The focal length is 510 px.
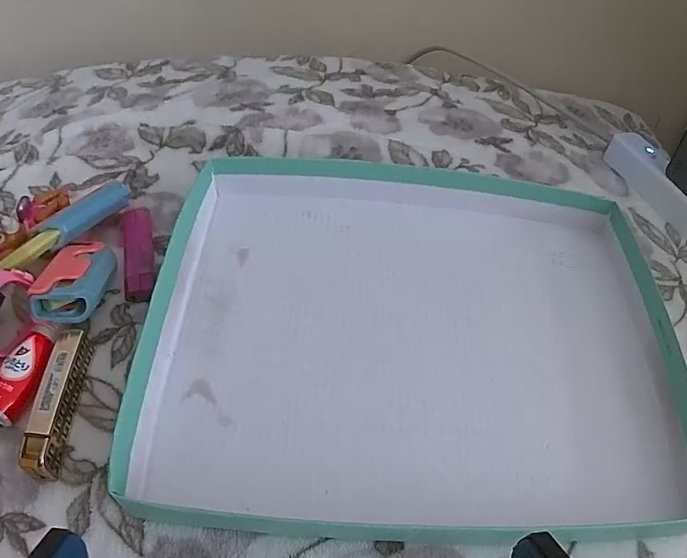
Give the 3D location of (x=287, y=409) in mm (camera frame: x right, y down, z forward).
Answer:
(-27, 63, 242)

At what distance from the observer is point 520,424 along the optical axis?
0.802 ft

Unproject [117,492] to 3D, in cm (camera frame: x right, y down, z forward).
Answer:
(-9.4, 8.6, 18.4)

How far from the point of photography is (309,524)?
0.595ft

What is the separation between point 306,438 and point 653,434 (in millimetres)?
198

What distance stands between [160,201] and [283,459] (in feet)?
0.71

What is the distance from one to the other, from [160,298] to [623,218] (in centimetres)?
31.1

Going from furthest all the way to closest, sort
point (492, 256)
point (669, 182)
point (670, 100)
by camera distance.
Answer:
point (670, 100) > point (669, 182) > point (492, 256)

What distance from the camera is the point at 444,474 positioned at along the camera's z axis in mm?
223

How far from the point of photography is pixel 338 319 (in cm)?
28.2

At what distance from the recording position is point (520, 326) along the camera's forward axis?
288 millimetres

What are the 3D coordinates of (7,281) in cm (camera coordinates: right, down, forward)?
(-18.6, -0.7, 24.1)

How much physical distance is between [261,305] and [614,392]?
0.21 metres

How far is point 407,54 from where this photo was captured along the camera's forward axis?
1.823ft

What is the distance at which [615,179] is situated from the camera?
42.1 centimetres

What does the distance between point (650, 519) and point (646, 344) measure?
0.11 meters

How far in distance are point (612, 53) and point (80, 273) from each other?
0.61 m

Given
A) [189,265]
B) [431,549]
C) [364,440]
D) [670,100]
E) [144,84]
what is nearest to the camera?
[431,549]

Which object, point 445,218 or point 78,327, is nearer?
point 78,327

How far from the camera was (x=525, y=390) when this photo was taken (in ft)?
0.85

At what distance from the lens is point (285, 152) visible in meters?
0.40

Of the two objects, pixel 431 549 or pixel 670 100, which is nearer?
pixel 431 549

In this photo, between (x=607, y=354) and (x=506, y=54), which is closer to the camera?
(x=607, y=354)
